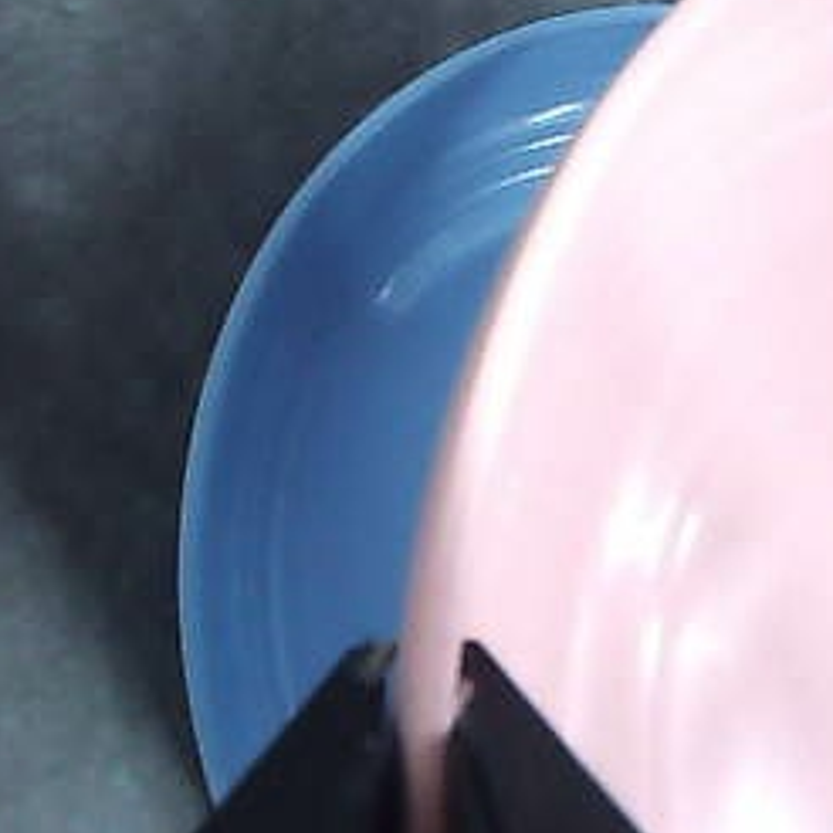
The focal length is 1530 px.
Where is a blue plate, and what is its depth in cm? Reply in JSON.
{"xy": [367, 289], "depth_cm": 24.6}
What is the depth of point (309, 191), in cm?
22.4
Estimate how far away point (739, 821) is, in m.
0.175
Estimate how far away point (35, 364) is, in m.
0.248
